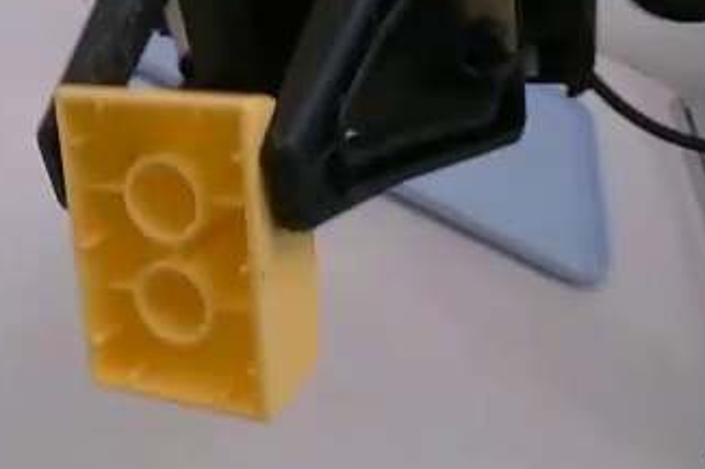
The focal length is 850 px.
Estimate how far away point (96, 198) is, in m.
0.123
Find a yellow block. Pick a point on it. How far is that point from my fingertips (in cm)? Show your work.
Where the fingertips would meet: at (304, 465), depth ≈ 9.5 cm
Yellow block: at (170, 255), depth ≈ 12.1 cm
Ahead = object depth - fingertip depth = 12.1 - 9.5 = 2.6 cm
Right of the fingertips ≈ -1.9 cm
Down from the fingertips ≈ -2.1 cm
Straight-line distance = √(ahead² + right² + down²) = √(2.6² + (-1.9)² + (-2.1)²) = 3.8 cm
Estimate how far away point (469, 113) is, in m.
0.160
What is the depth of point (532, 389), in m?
0.454
